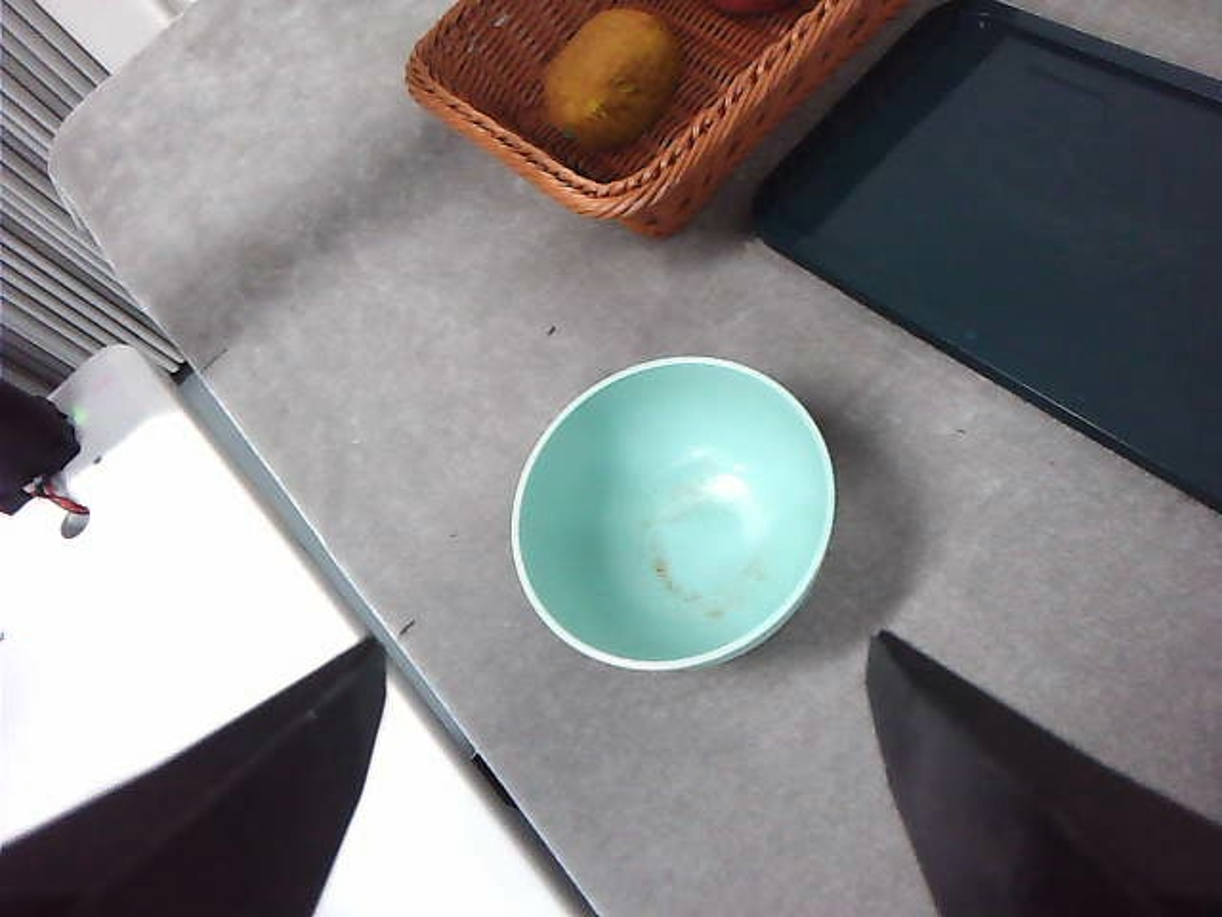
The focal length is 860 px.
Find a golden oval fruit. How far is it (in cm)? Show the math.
Location: (613, 75)
Opposite edges: (572, 37), (655, 121)
Span in pixels = √((655 - 572)² + (121 - 37)²) = 118 px
True span ≈ 5.7 cm
Depth = focal length · true span / span in pixels = 860 · 5.7 / 118 = 41.5 cm
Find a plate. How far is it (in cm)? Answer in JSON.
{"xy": [1012, 209], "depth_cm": 36.9}
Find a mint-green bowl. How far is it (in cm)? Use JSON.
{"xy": [674, 511], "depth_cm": 36.2}
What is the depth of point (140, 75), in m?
0.65
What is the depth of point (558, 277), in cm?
43.9
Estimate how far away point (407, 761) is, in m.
0.36
